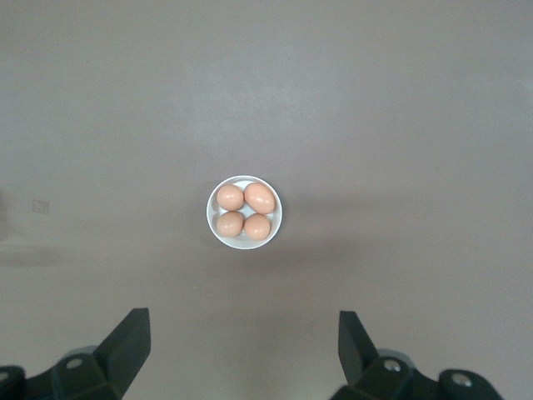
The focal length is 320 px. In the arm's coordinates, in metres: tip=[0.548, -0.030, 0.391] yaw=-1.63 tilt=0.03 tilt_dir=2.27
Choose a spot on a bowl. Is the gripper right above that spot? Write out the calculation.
Bowl: at (244, 212)
Going straight down, the gripper lands at: (264, 208)
Error right in the picture ≈ -0.035 m
Error up in the picture ≈ -0.009 m
Picture right, in the arm's axes = (cos(yaw), sin(yaw)) = (cos(-1.63), sin(-1.63)) = (-0.059, -0.998)
Picture up, in the arm's axes = (-sin(yaw), cos(yaw)) = (0.998, -0.059)
Move = error right × picture right + error up × picture up = -0.035 × (-0.059, -0.998) + (-0.009) × (0.998, -0.059) = (-0.007, 0.035) m
Goal = tip + move = (0.548, -0.030) + (-0.007, 0.035) = (0.541, 0.005) m
Length of the move = √((-0.007)² + 0.035²) = 0.036 m
Lined up (within 0.02 m)? 0.036 ≥ 0.02, so no
